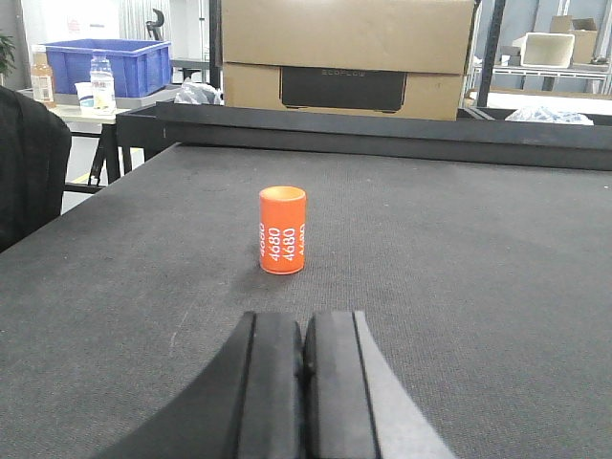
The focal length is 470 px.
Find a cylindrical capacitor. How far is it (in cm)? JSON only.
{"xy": [283, 229], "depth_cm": 44.4}
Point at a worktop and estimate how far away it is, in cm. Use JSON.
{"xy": [459, 286], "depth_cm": 46.0}
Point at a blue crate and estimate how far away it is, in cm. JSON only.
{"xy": [143, 70], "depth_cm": 153.3}
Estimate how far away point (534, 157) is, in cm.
89.1
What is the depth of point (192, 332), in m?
0.371
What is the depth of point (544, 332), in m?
0.396
